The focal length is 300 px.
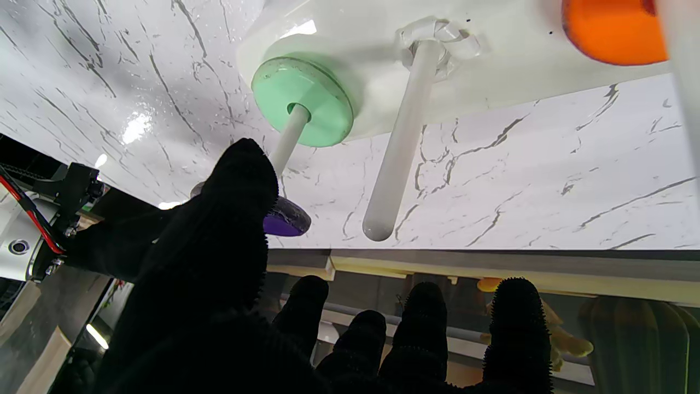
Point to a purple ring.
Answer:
(285,218)

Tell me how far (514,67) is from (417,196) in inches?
7.68

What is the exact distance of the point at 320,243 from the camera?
1.953 feet

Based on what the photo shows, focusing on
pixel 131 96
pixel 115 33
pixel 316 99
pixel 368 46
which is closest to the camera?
pixel 368 46

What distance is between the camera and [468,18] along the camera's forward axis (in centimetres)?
11.0

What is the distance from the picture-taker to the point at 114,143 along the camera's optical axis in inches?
16.92

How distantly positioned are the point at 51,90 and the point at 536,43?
0.47 m

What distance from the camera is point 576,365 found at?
448mm

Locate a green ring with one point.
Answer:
(303, 102)

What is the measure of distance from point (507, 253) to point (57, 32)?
26.80 inches

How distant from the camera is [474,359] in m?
0.54

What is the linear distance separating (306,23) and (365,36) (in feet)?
0.09

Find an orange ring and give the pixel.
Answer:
[613,29]

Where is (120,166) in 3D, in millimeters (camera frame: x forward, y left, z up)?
(515, 378, 70)

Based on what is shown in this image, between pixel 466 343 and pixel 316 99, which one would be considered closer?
pixel 316 99

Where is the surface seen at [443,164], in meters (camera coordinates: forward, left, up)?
(0.251, -0.088, 0.035)

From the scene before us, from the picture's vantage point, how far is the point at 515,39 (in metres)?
0.11

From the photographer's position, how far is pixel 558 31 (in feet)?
0.35

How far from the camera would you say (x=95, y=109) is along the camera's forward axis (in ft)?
1.16

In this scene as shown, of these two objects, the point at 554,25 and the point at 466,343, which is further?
the point at 466,343
